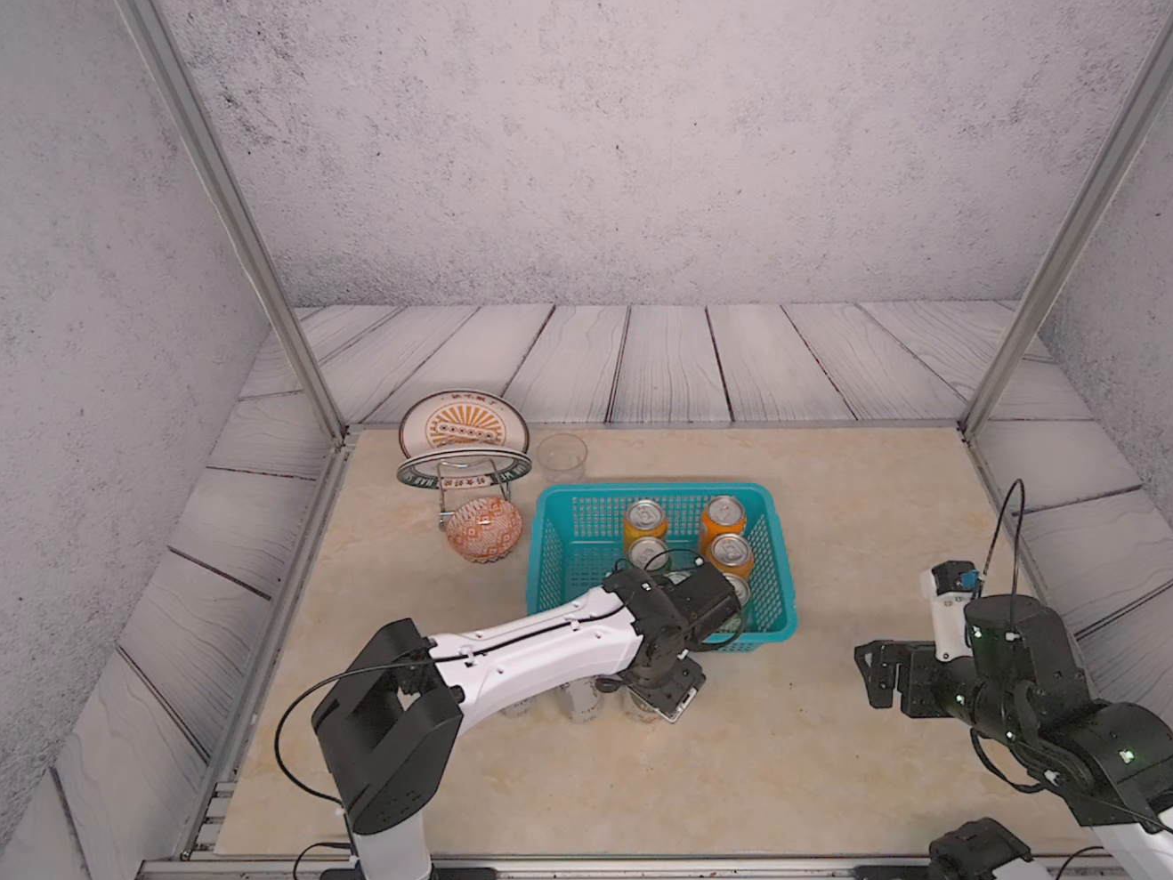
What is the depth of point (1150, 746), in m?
0.46
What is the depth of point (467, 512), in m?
1.06
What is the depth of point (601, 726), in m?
0.88
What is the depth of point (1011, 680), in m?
0.53
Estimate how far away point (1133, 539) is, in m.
0.89
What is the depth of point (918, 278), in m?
1.04
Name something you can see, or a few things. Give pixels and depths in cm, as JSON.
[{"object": "green rimmed flat plate", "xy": [457, 468], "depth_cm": 100.7}, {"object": "clear drinking glass", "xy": [562, 456], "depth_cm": 113.5}, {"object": "orange patterned bowl", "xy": [484, 530], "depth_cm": 107.7}, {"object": "upright plate with sunburst", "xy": [449, 418], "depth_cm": 103.1}, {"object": "metal wire plate rack", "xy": [439, 476], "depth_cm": 102.7}]
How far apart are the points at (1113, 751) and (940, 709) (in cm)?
16.9
